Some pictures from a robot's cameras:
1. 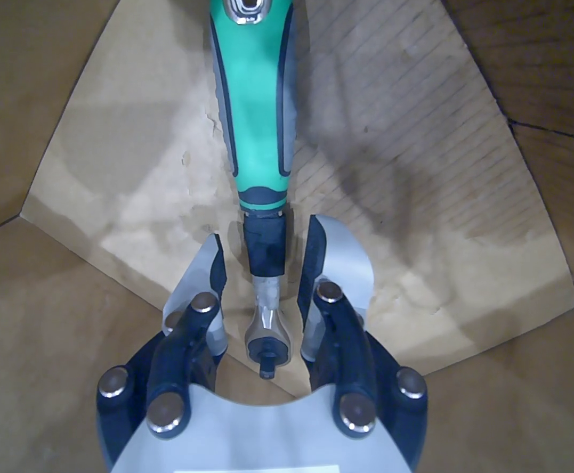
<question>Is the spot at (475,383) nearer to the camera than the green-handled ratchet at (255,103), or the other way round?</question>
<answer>The green-handled ratchet at (255,103)</answer>
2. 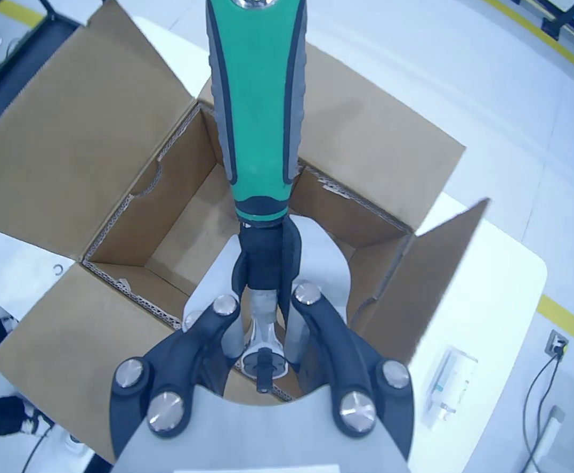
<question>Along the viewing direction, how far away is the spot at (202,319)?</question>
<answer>3.2 inches</answer>
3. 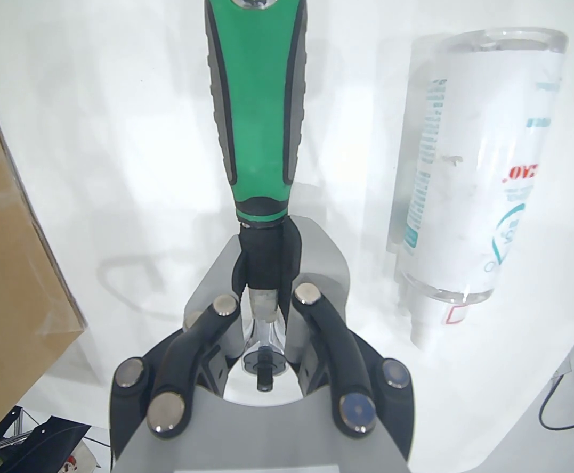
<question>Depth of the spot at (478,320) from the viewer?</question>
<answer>6.3 inches</answer>
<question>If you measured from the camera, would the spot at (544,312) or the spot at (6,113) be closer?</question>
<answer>The spot at (6,113)</answer>
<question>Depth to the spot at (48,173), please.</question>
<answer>5.6 inches</answer>
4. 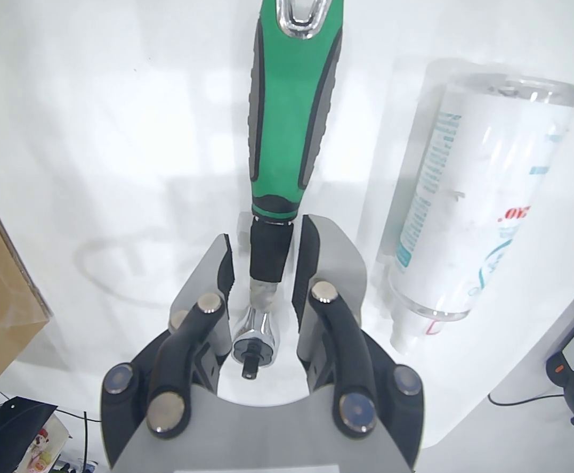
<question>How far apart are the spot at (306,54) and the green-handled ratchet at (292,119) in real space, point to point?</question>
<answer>0.8 inches</answer>
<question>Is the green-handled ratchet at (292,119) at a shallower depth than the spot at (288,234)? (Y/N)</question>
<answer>Y</answer>
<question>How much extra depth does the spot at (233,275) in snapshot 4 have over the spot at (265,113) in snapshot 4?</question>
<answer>1.0 inches</answer>
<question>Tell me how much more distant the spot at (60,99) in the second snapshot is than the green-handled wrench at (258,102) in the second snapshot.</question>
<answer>5.2 inches</answer>
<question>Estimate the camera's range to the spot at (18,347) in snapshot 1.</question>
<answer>4.3 inches</answer>
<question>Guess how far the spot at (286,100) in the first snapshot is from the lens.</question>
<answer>3.5 inches</answer>
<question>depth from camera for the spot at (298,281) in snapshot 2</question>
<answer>3.8 inches</answer>
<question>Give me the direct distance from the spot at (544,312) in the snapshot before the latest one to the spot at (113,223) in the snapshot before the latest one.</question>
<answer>10.5 inches</answer>
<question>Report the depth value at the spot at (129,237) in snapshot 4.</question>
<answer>5.9 inches</answer>
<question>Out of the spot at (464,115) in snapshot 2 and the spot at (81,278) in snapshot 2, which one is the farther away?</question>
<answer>The spot at (464,115) in snapshot 2</answer>
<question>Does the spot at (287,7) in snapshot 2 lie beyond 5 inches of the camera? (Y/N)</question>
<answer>N</answer>
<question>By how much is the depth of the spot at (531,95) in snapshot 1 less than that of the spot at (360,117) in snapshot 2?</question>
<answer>8.4 inches</answer>
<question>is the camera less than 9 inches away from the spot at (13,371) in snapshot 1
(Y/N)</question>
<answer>Y</answer>
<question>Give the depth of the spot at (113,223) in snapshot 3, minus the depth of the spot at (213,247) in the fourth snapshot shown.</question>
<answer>1.5 inches</answer>
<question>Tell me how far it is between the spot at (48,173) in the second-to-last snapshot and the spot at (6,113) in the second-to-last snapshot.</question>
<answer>1.5 inches</answer>
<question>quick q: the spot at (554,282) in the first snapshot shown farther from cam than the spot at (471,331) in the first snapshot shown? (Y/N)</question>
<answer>N</answer>
